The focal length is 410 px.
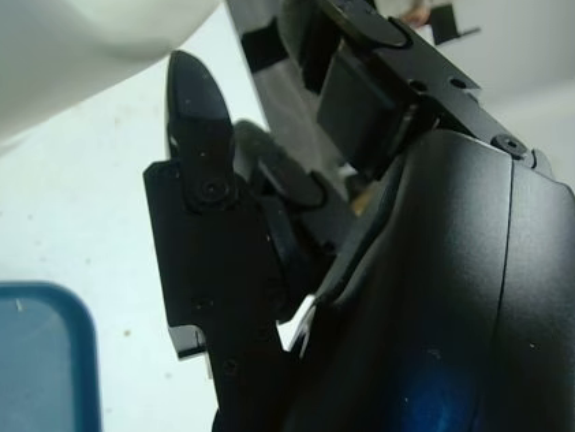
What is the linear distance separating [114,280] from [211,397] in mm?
137

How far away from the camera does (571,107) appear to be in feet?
10.346

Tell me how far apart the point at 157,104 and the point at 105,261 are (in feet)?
0.495

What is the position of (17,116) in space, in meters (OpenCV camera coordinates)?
(-0.072, -0.026, 0.113)

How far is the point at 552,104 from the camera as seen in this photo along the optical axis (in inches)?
127.57

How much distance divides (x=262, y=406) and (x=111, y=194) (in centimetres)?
25.9

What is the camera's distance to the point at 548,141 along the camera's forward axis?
10.495 feet

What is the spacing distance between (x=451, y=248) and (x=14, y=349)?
0.744ft

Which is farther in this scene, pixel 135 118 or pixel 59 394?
pixel 135 118

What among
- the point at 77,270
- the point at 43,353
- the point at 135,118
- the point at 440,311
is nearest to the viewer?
the point at 440,311

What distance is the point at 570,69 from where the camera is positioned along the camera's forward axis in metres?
3.406

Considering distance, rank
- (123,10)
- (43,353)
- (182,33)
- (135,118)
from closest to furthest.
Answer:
(123,10) → (182,33) → (43,353) → (135,118)

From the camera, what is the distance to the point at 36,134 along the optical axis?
0.817 feet

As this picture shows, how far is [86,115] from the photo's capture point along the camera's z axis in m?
0.287

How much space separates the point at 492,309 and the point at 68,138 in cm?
27.8

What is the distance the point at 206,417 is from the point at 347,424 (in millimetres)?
322

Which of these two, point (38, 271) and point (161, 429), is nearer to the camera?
point (38, 271)

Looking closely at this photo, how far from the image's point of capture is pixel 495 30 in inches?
137.20

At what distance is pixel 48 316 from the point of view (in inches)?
8.91

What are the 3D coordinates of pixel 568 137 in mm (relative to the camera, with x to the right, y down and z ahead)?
(2183, -609, 3136)

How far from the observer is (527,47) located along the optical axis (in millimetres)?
3449

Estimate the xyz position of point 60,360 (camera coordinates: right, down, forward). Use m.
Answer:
(-0.124, 0.079, 0.227)
